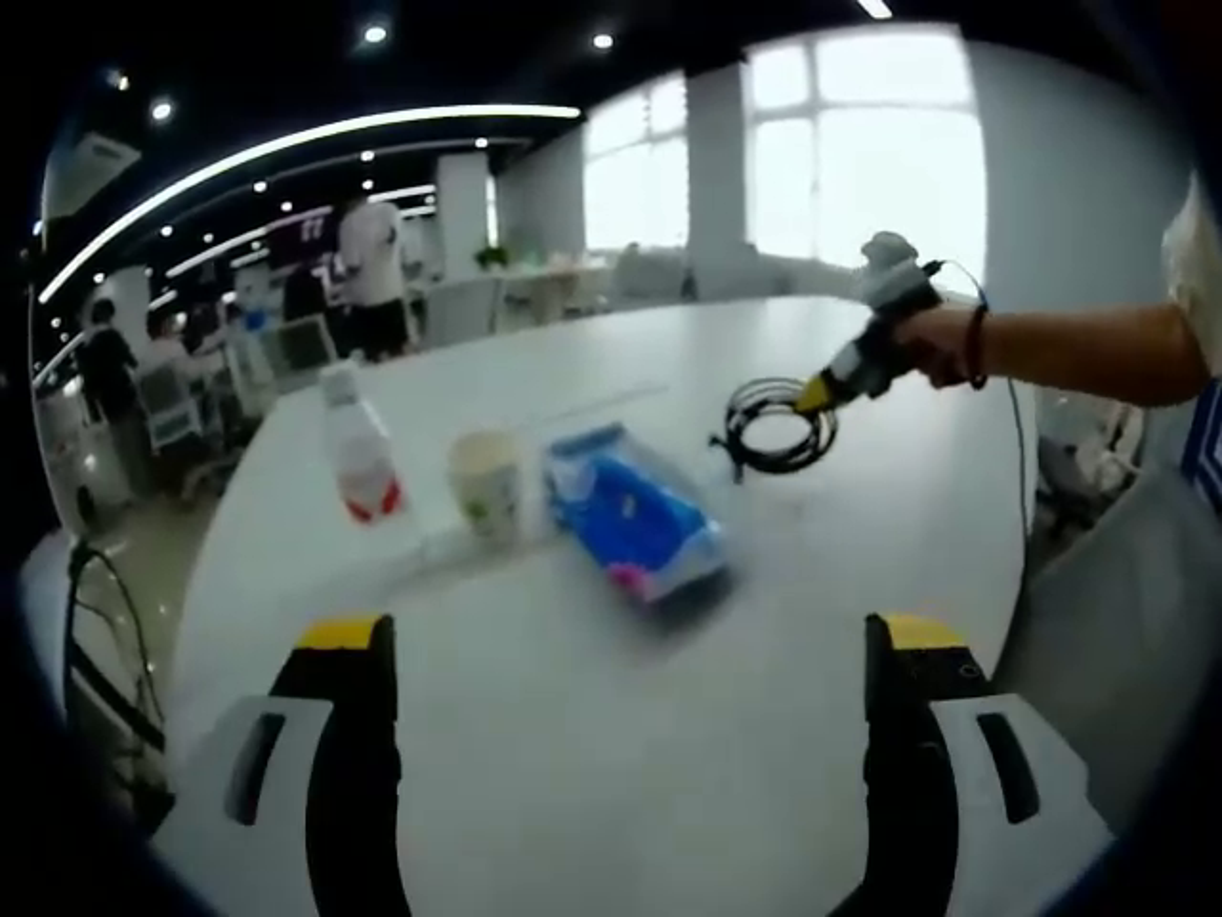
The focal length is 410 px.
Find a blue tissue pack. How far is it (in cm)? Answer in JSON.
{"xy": [655, 543], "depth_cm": 26.5}
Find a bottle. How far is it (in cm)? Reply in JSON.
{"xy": [358, 444], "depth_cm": 23.0}
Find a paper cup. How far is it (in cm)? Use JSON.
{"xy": [499, 501], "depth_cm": 30.0}
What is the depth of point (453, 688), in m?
0.202
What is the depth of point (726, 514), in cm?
35.3
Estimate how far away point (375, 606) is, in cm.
25.4
